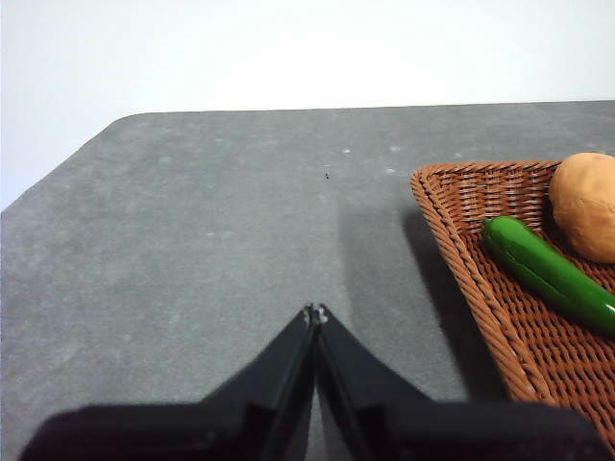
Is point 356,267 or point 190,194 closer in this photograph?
point 356,267

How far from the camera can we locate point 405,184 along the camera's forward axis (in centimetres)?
49.3

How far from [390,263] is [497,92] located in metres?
0.527

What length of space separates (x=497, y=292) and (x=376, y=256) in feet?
0.331

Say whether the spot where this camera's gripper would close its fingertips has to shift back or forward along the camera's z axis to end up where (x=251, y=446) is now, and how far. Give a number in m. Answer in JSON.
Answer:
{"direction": "back", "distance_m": 0.068}

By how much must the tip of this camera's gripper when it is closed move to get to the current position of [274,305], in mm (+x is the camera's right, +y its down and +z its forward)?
(-31, 26, 199)

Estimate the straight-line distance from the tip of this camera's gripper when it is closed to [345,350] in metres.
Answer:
0.025

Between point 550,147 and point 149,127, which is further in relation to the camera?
point 149,127

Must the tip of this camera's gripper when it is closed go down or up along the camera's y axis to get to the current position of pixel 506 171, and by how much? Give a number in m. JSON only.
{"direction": "up", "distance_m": 0.081}

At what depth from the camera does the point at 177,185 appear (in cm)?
50.1

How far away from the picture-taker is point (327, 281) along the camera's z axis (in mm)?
347

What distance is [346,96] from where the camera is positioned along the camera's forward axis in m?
0.738

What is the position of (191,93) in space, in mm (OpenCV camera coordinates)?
(-204, -228, 724)

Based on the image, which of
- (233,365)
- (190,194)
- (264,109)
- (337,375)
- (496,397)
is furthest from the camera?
(264,109)

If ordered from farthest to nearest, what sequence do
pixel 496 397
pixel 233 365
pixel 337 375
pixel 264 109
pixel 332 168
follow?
pixel 264 109 > pixel 332 168 > pixel 233 365 > pixel 496 397 > pixel 337 375

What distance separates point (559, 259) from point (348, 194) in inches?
9.00

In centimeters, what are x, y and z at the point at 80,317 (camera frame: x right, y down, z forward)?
(-16.9, 6.2, 31.6)

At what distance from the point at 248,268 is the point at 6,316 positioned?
177mm

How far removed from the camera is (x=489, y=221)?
0.347 m

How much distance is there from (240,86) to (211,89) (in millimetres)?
48

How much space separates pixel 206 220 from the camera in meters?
0.432

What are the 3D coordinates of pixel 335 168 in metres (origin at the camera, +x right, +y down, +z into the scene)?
(0.026, -0.077, 0.537)

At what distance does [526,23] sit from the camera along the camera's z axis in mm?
690

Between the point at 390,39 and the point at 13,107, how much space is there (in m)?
0.623

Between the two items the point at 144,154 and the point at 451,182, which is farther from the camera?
the point at 144,154

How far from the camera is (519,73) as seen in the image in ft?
2.403

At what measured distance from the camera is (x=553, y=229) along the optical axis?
1.228 ft
